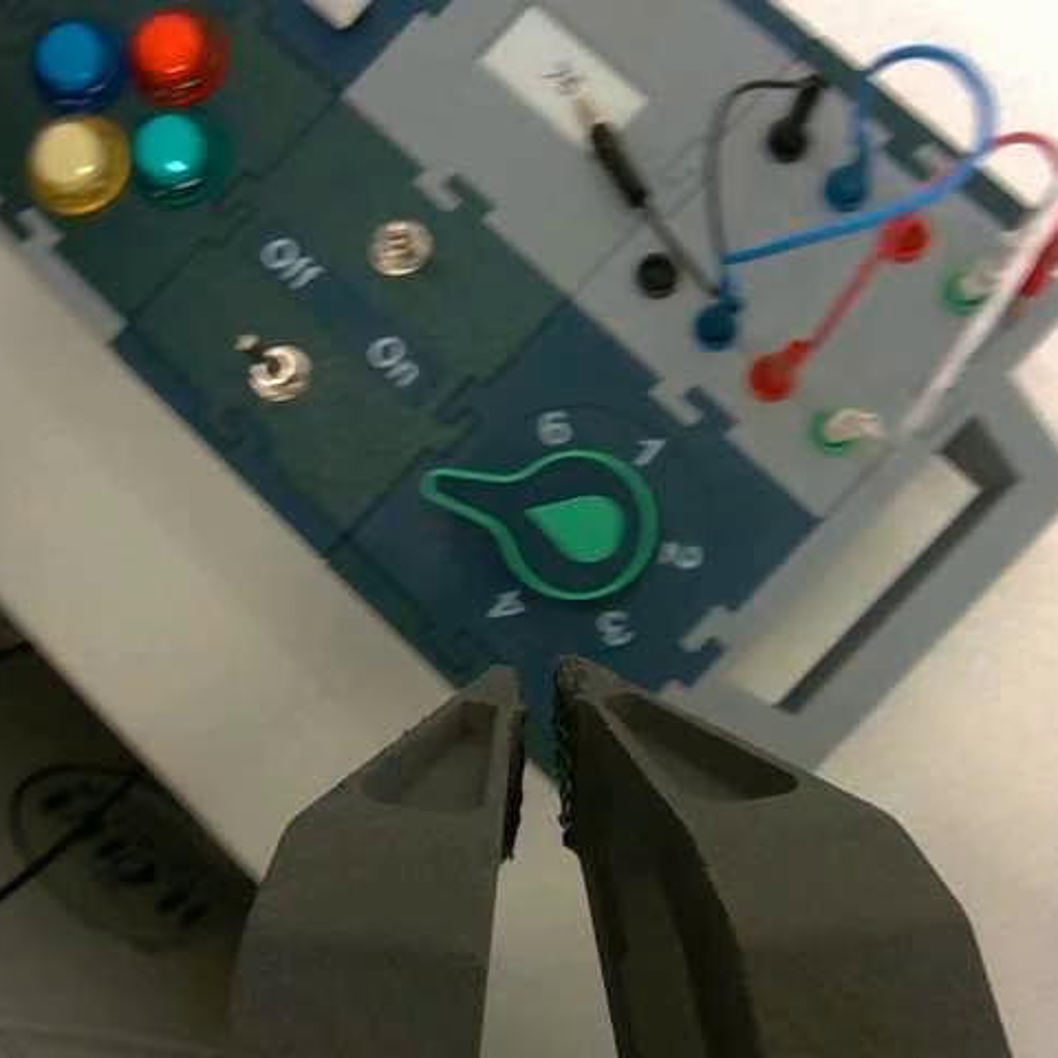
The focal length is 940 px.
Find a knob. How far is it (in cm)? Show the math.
Pixel: (556, 523)
Opposite edges: (540, 459), (540, 591)
Apparent span = 591 - 459 = 132 px
Real span ≈ 3.7 cm
Distance = focal length · real span / apparent span = 940 · 3.7 / 132 = 26.3 cm
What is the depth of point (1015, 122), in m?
0.358
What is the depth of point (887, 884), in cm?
7.3
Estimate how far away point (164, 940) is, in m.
0.597
